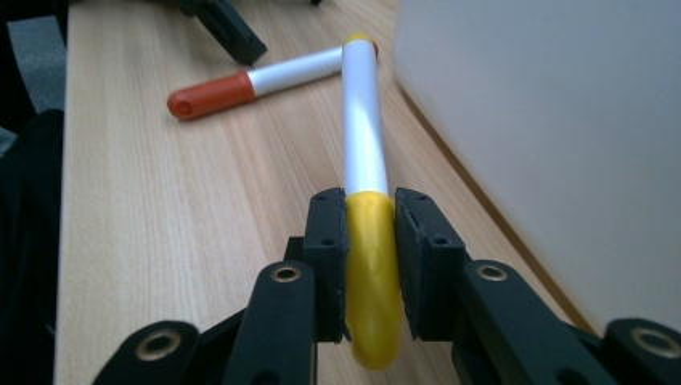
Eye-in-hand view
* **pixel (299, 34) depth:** 26 cm
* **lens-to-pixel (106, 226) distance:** 16 cm
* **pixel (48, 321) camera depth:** 20 cm
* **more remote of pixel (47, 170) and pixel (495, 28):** pixel (47, 170)
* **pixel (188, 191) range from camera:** 17 cm
